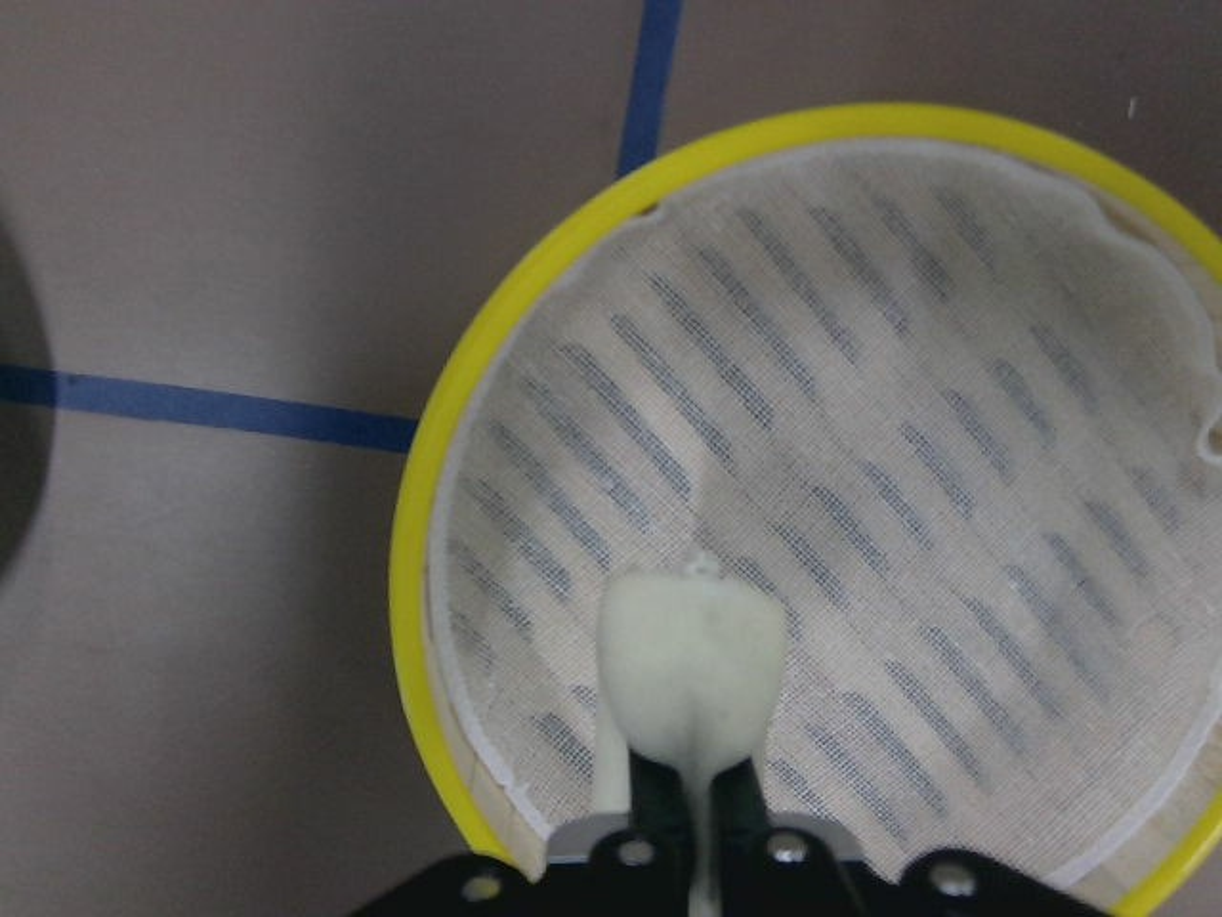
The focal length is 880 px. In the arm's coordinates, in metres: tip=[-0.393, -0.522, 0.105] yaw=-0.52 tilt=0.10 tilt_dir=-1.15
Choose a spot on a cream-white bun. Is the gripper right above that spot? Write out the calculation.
Cream-white bun: at (692, 648)
Spot straight below the gripper: (631, 600)
Gap right in the image ≈ 0.000 m
Gap up in the image ≈ 0.028 m (as if seen from straight overhead; perspective puts the point's pixel below the landing spot)
Image right, in the arm's axes = (cos(yaw), sin(yaw)) = (cos(-0.52), sin(-0.52)) = (0.868, -0.497)
Image up, in the arm's axes = (-sin(yaw), cos(yaw)) = (0.497, 0.868)
Move = gap right × image right + gap up × image up = 0.000 × (0.868, -0.497) + 0.028 × (0.497, 0.868) = (0.014, 0.024) m
Target = tip + move = (-0.393, -0.522) + (0.014, 0.024) = (-0.379, -0.498) m
Distance to move = √(0.014² + 0.024²) = 0.028 m
Lined up (within 0.02 m)? 0.028 ≥ 0.02, so no
